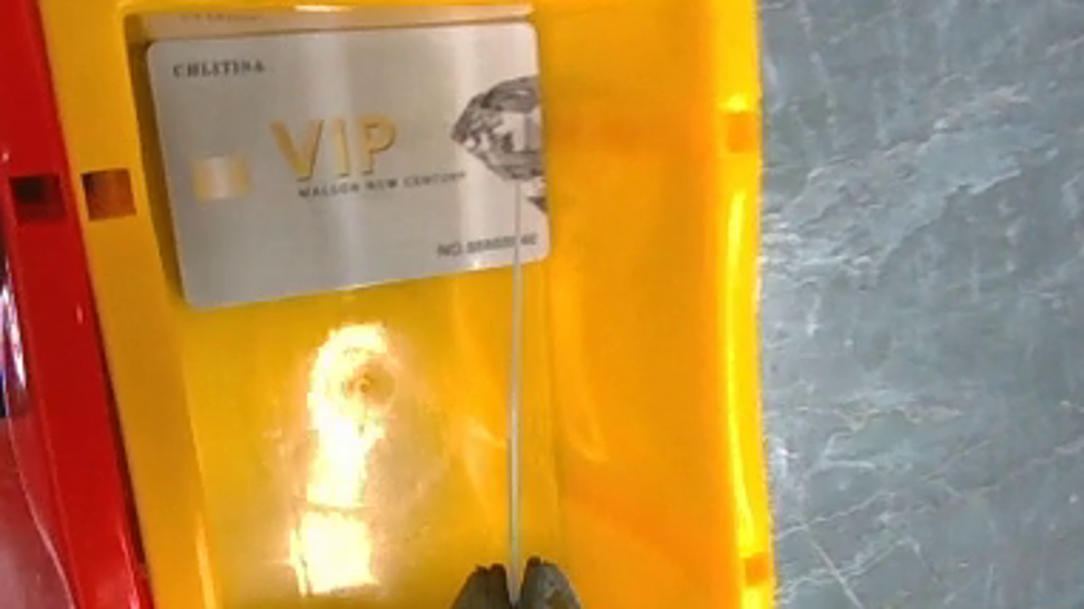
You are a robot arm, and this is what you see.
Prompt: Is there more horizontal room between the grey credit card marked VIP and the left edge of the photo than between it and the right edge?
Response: No.

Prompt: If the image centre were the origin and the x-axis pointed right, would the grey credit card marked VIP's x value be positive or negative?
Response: Negative.

